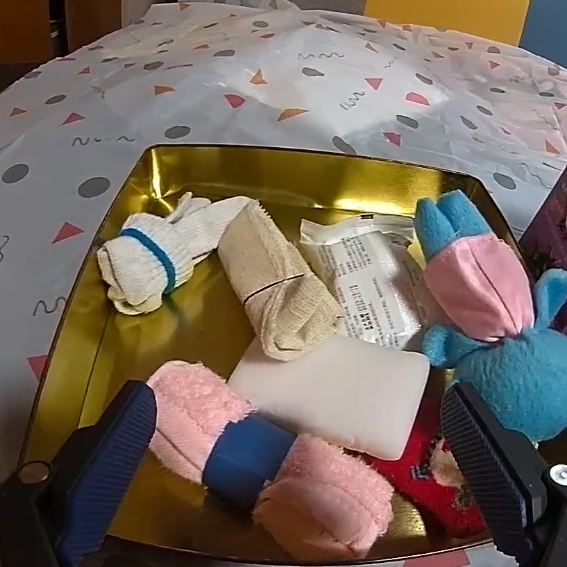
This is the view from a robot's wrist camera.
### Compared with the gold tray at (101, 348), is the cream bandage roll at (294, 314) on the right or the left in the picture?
Right

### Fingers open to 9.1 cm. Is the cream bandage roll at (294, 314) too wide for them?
No

